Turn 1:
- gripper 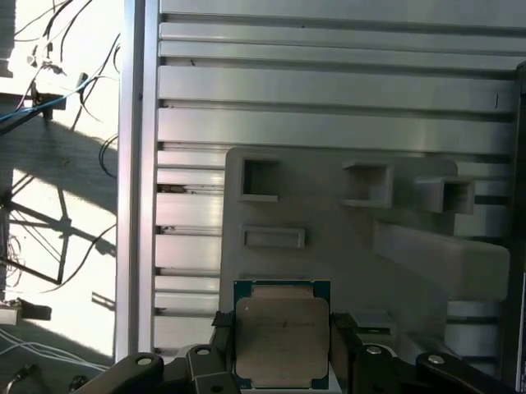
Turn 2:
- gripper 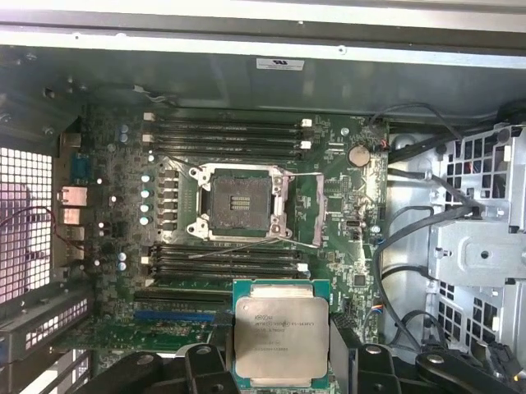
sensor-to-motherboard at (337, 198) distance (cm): 32.3
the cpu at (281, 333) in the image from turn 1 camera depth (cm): 14.2
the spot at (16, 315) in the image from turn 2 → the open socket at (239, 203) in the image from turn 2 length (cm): 19.7
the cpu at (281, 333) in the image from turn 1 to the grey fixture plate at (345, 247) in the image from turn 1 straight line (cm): 17.7
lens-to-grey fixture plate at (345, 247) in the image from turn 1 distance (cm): 30.4
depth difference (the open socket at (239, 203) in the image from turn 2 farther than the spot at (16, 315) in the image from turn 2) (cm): 8.1
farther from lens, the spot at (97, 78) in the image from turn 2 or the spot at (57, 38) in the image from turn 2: spot at (97, 78) in the image from turn 2
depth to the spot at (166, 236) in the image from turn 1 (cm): 30.8
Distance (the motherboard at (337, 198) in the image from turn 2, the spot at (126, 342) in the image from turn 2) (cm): 22.8
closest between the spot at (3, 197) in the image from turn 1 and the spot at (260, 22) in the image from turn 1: spot at (260, 22) in the image from turn 1
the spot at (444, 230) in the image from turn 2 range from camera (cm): 24.1
